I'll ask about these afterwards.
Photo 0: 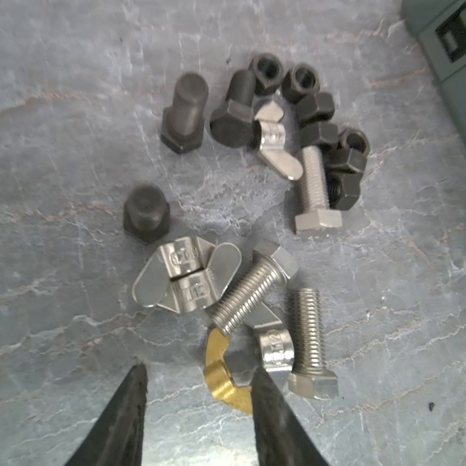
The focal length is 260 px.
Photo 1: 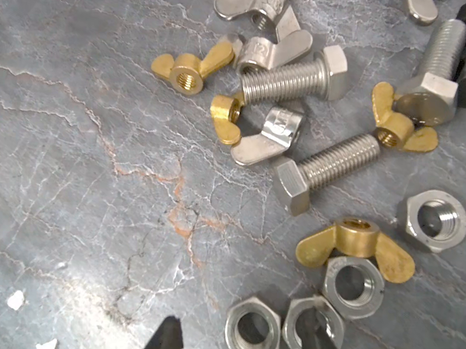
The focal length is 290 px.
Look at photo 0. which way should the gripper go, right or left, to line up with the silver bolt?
Right.
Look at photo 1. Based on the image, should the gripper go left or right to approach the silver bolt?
Right.
